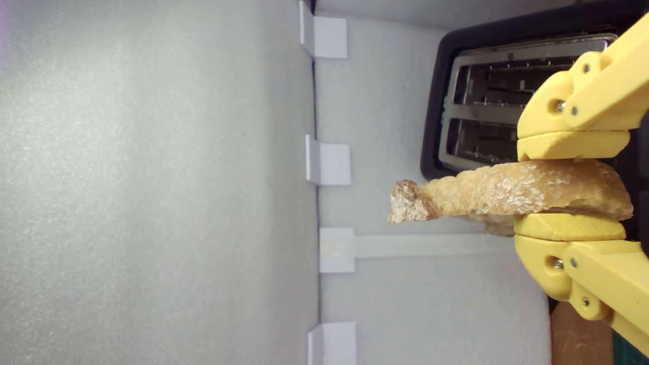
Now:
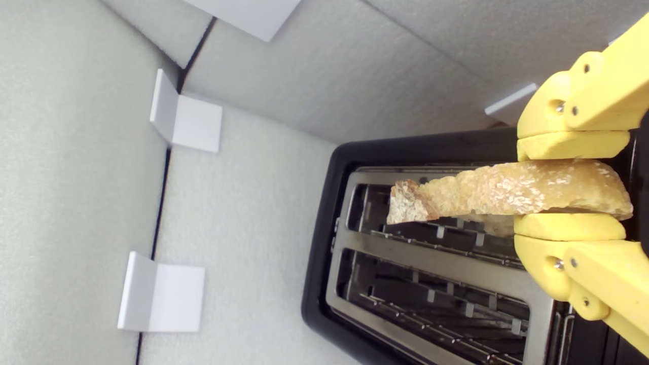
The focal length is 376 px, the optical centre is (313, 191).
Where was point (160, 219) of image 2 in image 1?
[316, 114]
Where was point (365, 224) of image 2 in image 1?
[468, 98]
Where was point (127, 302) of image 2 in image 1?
[308, 167]
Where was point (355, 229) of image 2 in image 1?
[460, 102]
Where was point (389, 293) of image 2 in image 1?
[490, 151]
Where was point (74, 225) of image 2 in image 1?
[277, 121]
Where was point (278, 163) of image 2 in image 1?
[394, 58]
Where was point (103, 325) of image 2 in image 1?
[299, 179]
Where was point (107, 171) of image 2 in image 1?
[285, 85]
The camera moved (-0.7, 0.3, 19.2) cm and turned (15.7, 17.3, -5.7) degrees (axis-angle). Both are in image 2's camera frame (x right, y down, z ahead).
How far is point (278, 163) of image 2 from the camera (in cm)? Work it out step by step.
In image 1: (394, 58)
Lens distortion: small
Corrected for the turn = (394, 58) rotated by (-15.7, -17.3, 5.7) degrees = (284, 171)
Parallax in y = 171 - 163 = 8 px, too small to triangulate
Depth ≈ 57.7 cm
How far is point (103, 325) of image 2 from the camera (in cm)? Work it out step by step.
In image 1: (299, 179)
Lens distortion: small
Corrected for the turn = (299, 179) rotated by (-15.7, -17.3, 5.7) degrees = (173, 279)
Parallax in x = 173 - 103 = 70 px
Pixels from centre = 173 - 313 = -140 px
Depth = (focal length * move right - pixels from centre * move ahead) / parallax = (376 * (-0.7) - (-140) * 19.2) / 70 = (-263.2 - (-2688)) / 70 = 2424.8 / 70 = 34.6 cm
